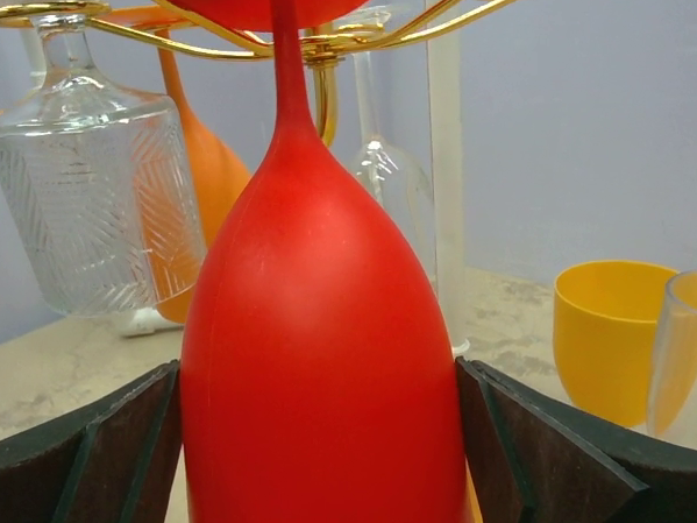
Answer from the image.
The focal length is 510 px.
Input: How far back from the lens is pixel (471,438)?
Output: 12.7 centimetres
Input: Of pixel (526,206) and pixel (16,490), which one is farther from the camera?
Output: pixel (526,206)
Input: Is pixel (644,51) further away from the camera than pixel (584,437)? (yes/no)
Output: yes
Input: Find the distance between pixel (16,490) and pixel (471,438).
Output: 9.9 centimetres
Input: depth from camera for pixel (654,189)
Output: 56.8 centimetres
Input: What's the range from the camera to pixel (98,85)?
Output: 17.7 centimetres
